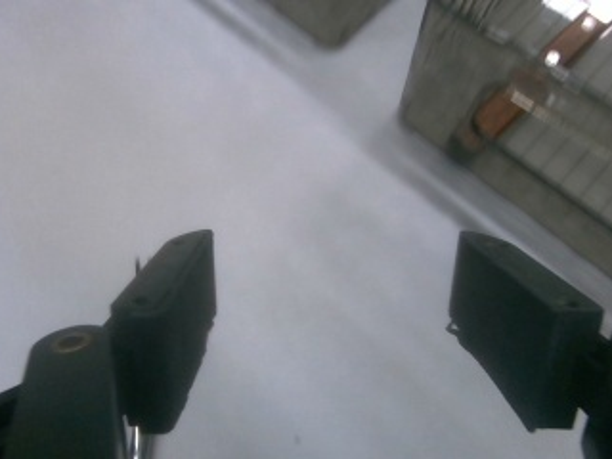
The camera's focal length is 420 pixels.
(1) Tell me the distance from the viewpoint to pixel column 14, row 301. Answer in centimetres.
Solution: I'd estimate 19.1 cm.
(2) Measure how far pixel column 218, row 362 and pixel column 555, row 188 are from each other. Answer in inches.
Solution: Straight line: 6.1 in.
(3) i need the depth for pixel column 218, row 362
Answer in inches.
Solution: Roughly 7.1 in.
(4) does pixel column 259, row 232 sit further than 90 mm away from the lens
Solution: yes
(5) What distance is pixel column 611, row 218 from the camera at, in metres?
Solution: That's 0.152 m.
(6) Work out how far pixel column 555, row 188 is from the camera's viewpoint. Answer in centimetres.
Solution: Depth: 16.1 cm.
